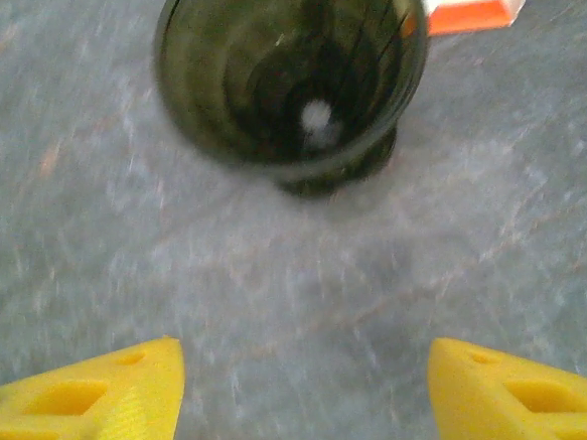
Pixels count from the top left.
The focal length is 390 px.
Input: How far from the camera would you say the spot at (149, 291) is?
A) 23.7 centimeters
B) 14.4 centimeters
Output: A
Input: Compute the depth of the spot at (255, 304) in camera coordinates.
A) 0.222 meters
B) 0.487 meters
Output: A
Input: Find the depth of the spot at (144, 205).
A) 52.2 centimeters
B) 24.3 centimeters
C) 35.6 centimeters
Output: B
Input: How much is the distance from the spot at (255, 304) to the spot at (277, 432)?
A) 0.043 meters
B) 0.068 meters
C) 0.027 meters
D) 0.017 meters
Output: B
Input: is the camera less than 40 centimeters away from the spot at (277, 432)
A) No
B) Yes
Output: B
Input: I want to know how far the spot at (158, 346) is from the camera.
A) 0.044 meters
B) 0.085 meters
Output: B
